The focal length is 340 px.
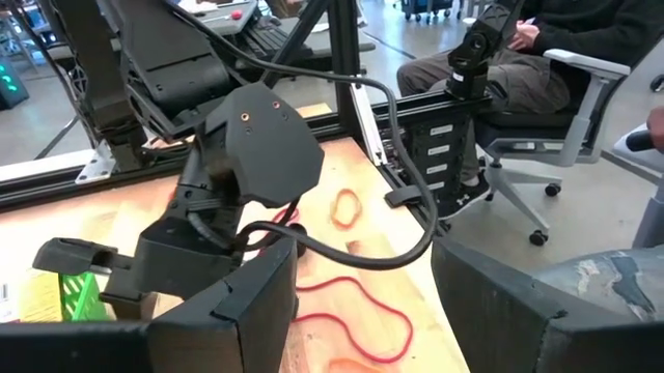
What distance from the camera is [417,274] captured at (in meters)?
0.333

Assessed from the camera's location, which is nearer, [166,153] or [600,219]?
[166,153]

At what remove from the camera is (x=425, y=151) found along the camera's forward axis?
0.636m

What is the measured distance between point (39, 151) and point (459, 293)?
3532 millimetres

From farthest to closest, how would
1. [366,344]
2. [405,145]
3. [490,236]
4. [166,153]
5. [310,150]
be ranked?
[490,236] > [405,145] > [166,153] > [366,344] > [310,150]

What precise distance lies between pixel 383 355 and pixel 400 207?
7.59 inches

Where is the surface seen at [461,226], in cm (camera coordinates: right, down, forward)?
(56.0, 16.2, 148.3)

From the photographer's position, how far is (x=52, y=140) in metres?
2.826

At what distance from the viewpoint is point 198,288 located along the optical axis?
19.9 centimetres

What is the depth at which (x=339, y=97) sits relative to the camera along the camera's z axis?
55.5 centimetres

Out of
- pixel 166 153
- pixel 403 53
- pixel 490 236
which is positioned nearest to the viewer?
pixel 166 153

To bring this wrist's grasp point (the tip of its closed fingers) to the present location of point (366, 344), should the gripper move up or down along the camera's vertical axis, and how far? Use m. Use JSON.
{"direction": "down", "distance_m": 0.110}

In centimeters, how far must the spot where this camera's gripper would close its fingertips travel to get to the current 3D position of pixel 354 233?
28.2

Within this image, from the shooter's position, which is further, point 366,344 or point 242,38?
point 242,38

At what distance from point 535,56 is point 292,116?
1252 mm

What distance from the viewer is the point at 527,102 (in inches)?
44.49

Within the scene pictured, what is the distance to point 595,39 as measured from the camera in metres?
0.992

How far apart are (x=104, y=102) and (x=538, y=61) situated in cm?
126.4

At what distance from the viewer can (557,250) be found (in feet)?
4.364

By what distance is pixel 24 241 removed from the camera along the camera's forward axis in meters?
0.438

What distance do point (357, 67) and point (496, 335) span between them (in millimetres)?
505

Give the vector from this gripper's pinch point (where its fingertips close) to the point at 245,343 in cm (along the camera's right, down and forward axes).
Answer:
(-2.7, 1.0, -4.7)

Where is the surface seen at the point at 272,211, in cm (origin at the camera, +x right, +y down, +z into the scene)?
(-8.1, 2.9, 43.8)

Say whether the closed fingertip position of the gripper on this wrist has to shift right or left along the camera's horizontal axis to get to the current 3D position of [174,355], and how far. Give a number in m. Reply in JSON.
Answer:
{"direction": "left", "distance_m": 0.029}

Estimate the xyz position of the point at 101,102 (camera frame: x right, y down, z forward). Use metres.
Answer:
(-0.317, -0.119, 0.452)

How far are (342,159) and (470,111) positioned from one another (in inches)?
10.83

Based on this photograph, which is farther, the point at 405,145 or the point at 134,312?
the point at 405,145
